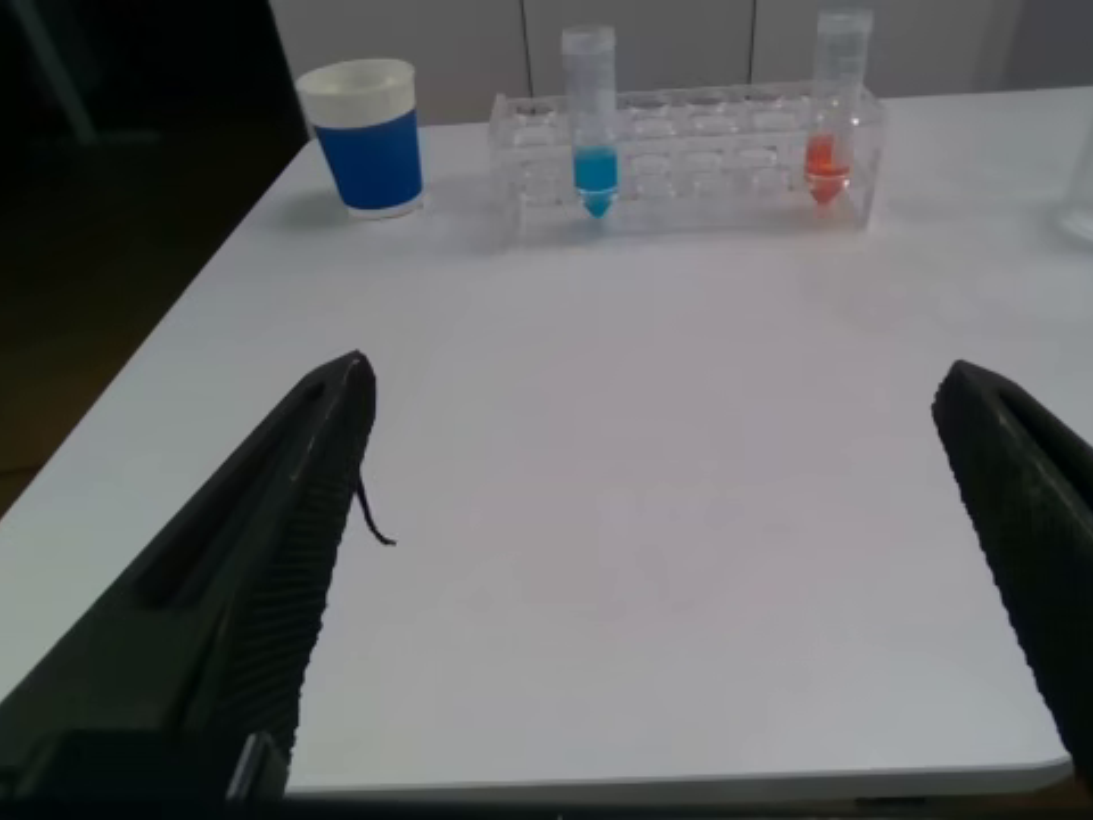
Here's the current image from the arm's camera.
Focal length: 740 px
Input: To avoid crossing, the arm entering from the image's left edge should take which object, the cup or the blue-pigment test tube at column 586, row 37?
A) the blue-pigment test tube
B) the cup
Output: B)
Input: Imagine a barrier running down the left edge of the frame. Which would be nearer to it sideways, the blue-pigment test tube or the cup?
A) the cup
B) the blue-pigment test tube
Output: A)
